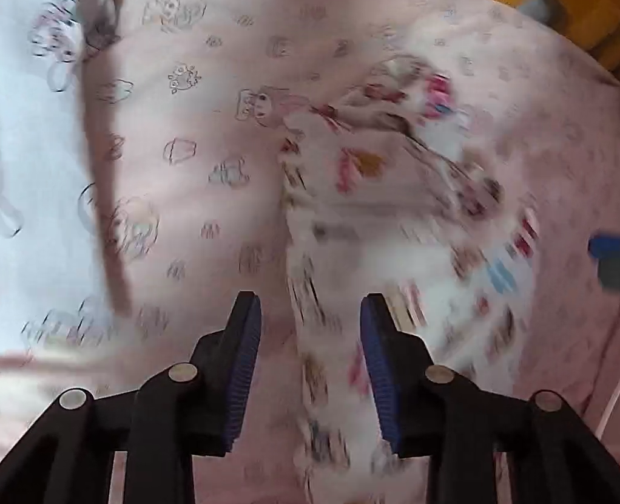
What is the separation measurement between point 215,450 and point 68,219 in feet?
0.471

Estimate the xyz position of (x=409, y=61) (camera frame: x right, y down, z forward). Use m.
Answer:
(0.078, -0.144, 0.254)

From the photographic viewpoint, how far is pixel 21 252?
0.150 meters

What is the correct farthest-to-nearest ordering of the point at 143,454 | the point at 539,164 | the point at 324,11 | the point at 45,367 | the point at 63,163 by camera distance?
the point at 539,164
the point at 324,11
the point at 45,367
the point at 63,163
the point at 143,454

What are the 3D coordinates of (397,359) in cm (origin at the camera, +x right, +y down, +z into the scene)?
(2.2, 2.8, 9.0)

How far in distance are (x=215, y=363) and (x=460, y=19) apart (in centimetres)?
33.3

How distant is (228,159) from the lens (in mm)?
215

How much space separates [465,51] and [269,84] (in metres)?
0.183

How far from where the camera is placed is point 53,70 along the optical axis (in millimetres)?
133

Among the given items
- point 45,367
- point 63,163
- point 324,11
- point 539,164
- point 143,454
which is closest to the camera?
point 143,454

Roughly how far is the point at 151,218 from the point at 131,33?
0.118 m

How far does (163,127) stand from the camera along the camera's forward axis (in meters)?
0.199

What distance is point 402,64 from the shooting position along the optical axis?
25.1 cm

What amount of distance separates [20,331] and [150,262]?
0.098 m

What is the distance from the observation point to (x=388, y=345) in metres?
0.095

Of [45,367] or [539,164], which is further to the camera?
[539,164]

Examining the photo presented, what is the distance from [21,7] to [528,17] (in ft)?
1.450

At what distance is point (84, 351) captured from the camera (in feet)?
0.623

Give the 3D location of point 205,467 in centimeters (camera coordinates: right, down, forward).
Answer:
(-6.7, 14.6, 21.3)

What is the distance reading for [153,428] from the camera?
0.211 ft

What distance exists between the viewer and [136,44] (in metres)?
0.187

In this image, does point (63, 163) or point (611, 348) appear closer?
point (63, 163)

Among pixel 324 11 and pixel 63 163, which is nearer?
pixel 63 163
